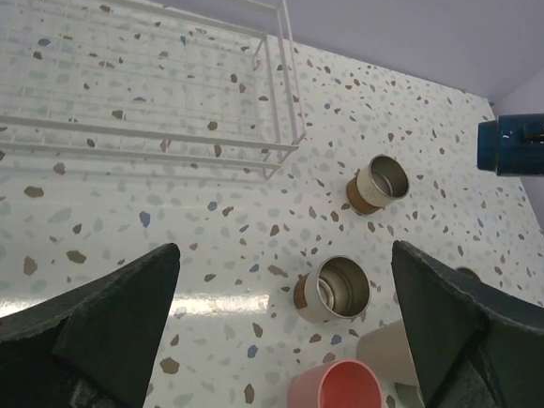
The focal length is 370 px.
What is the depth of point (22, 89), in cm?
46.1
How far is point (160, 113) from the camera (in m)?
0.54
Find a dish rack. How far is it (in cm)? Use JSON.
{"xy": [115, 75], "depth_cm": 53.0}
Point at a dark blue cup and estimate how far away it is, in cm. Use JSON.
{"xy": [520, 144], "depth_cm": 35.4}
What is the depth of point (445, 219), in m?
0.71
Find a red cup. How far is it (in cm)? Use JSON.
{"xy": [344, 384], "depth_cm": 41.8}
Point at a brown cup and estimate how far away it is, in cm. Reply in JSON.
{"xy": [388, 180], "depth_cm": 61.0}
